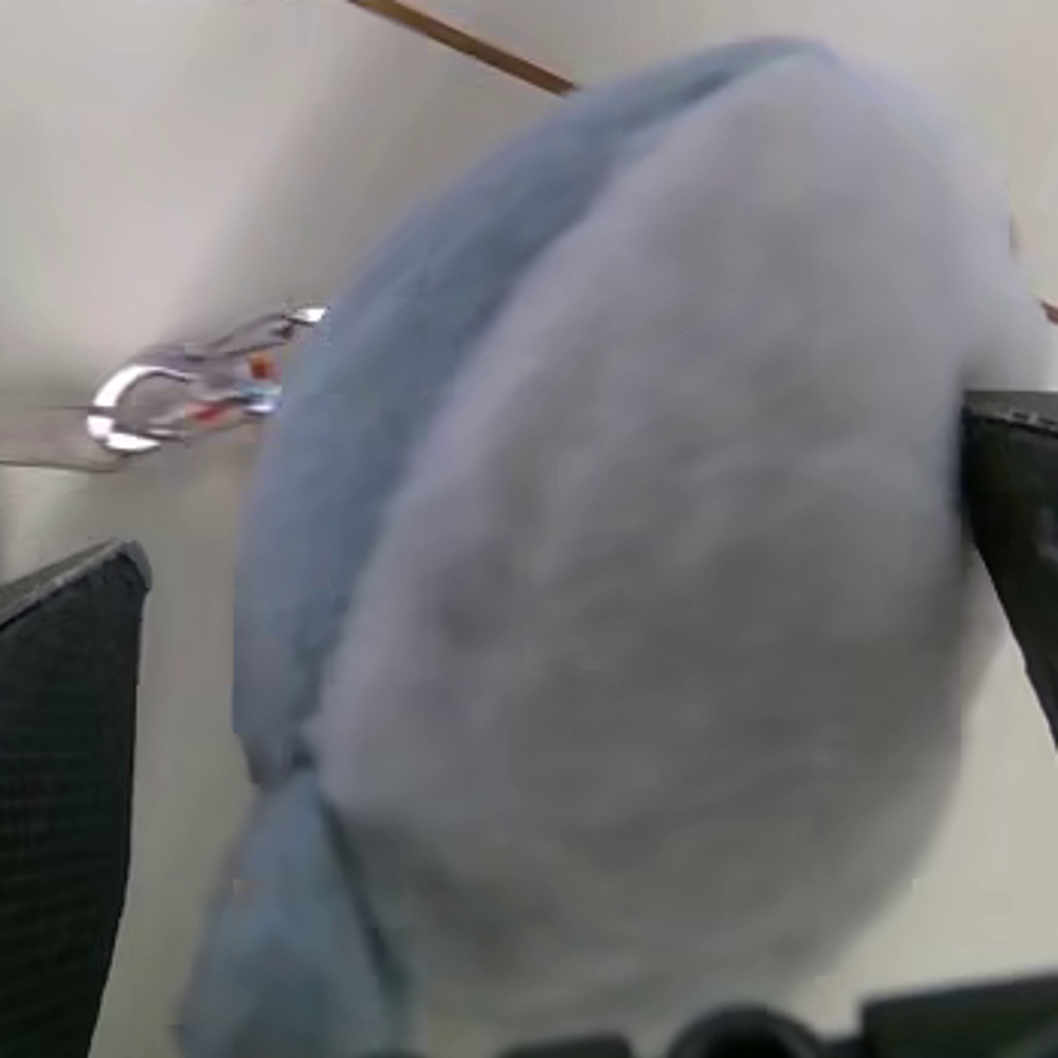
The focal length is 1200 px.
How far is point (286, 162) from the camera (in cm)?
15.8
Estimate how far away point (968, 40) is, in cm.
17.0
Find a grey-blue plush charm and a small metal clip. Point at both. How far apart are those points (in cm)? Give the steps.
Grey-blue plush charm: pixel (638, 629), depth ≈ 8.1 cm
Small metal clip: pixel (174, 380), depth ≈ 14.7 cm
Gap across the image ≈ 4.9 cm
Depth gap = 14.7 - 8.1 = 6.6 cm
Straight-line distance = √(gap across the image² + depth gap²) = √(4.9² + 6.6²) = 8.2 cm
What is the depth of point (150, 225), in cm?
15.4
